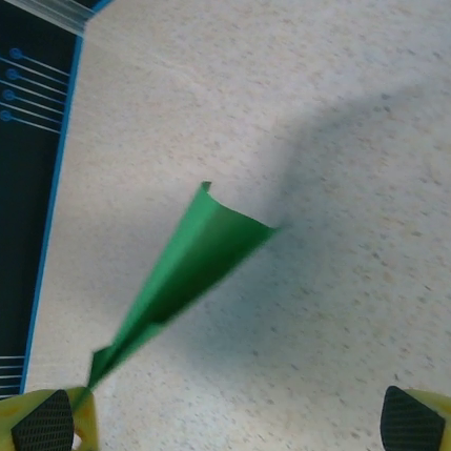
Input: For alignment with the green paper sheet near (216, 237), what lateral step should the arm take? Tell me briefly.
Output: Just about 0.5 centimeters to the left.
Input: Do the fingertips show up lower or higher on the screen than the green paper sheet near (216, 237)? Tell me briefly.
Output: The fingertips are lower in the photo.
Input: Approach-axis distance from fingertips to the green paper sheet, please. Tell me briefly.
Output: 13.3 centimeters in the pointing direction.
